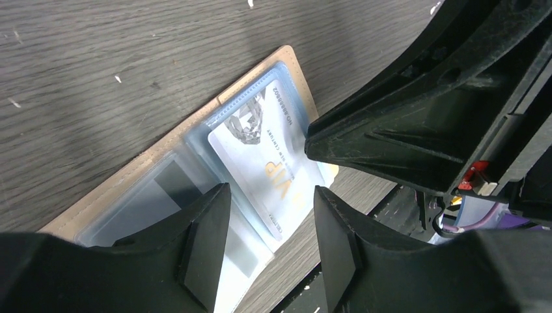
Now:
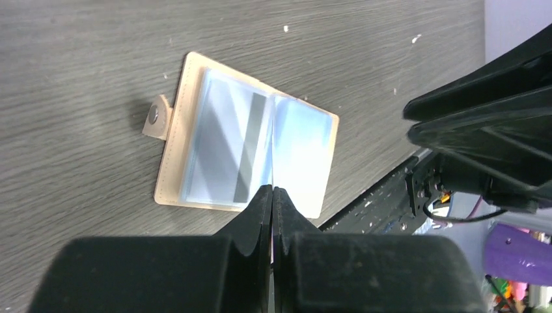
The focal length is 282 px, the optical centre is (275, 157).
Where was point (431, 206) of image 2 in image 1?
[442, 217]
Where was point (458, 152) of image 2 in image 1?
moved
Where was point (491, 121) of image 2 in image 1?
moved
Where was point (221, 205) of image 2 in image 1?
hidden
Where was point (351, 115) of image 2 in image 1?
hidden
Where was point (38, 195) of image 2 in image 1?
out of view
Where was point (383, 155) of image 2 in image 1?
hidden
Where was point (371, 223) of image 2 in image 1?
hidden
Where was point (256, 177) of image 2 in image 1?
hidden
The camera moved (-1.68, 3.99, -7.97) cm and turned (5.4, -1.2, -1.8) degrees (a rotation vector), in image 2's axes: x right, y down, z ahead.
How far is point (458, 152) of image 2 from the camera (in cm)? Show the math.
Same point in image 1: it moved, so can't triangulate
Depth by eye ~ 16.9 cm
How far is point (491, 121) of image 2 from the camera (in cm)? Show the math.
Same point in image 1: it moved, so can't triangulate
Depth by eye ~ 14.6 cm
